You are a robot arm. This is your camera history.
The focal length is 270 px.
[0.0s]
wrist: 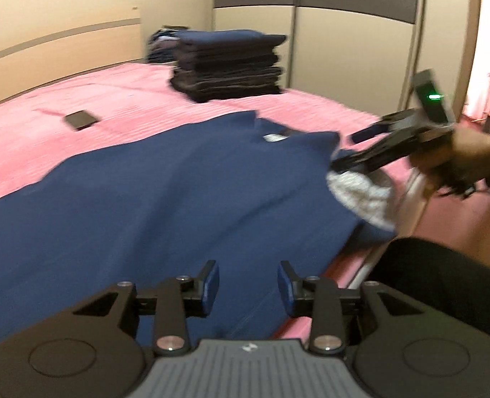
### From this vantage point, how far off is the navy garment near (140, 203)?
Roughly 31.4 centimetres.

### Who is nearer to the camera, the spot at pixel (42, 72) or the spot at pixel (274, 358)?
The spot at pixel (274, 358).

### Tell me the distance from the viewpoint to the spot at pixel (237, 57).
Roughly 74.3 centimetres.

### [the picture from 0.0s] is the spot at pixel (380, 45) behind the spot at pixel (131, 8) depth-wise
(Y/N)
N.

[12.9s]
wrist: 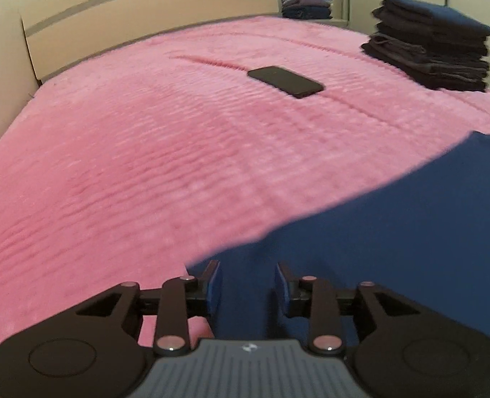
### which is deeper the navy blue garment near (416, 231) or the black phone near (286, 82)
The black phone.

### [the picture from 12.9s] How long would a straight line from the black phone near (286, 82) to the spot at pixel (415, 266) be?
Roughly 40.0 centimetres.

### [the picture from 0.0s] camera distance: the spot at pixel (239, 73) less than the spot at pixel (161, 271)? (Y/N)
N.

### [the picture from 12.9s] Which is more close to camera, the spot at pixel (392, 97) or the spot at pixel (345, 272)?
The spot at pixel (345, 272).

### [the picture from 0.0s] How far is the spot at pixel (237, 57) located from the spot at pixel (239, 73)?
Roughly 5.5 centimetres.

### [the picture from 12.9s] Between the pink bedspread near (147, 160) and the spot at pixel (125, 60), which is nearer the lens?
The pink bedspread near (147, 160).

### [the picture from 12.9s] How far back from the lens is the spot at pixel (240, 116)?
Roughly 38.0 centimetres.

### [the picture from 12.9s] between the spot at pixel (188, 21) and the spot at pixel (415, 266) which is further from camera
The spot at pixel (188, 21).

